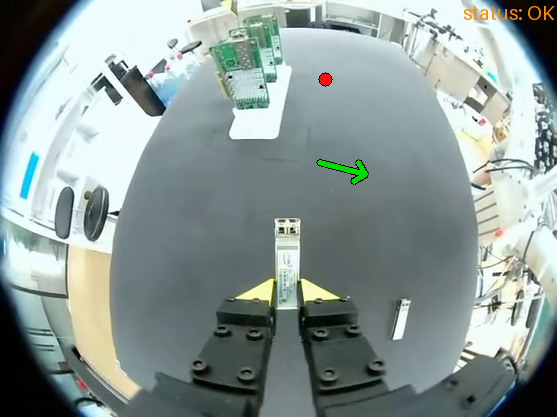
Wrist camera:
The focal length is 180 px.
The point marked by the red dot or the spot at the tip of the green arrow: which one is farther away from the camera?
the point marked by the red dot
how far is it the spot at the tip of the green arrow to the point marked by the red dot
around 24 cm
